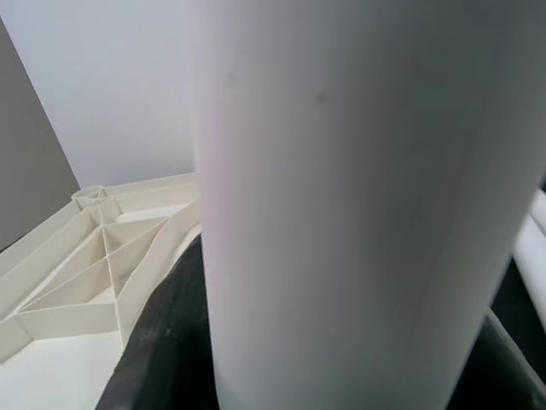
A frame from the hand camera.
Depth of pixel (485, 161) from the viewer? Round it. Its depth is about 5 cm.
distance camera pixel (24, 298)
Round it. The camera is 31 cm from pixel (24, 298).
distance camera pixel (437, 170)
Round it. Looks like 5 cm.
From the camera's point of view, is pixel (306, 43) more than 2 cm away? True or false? True
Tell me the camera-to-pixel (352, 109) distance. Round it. About 4 cm.
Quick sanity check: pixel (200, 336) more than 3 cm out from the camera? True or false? True
